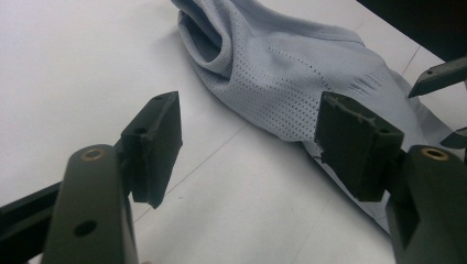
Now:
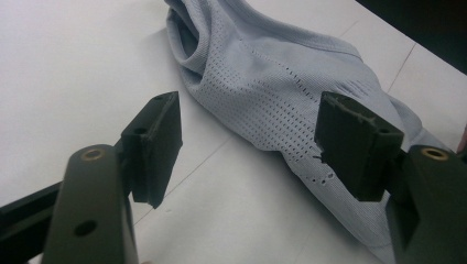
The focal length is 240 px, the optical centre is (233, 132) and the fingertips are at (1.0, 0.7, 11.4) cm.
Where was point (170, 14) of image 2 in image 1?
[181, 18]
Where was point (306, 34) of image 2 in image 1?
[314, 26]
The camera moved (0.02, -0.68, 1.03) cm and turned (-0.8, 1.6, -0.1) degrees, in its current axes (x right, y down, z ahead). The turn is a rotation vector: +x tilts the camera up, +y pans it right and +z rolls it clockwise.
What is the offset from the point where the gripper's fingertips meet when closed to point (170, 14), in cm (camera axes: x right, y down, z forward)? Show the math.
In image 1: (181, 18)
Lens distortion: small
Without the rotation = (181, 18) rotated by (0.8, -1.6, 0.1) degrees = (174, 13)
Shift in x = 174 - 170 = 4 px, too small to triangulate
Estimated depth: about 21.9 cm
Right of the camera = (x - centre x) * depth / focal length = (170 - 233) * 21.9 / 240 = -5.7 cm
Down from the camera = (y - centre y) * depth / focal length = (14 - 132) * 21.9 / 240 = -10.8 cm
From the fingertips = (right, down, depth) - fingertips = (-5.7, -10.8, 21.9) - (1.0, 0.7, 11.4) = (-6.7, -11.5, 10.5) cm
Between the fingers? no
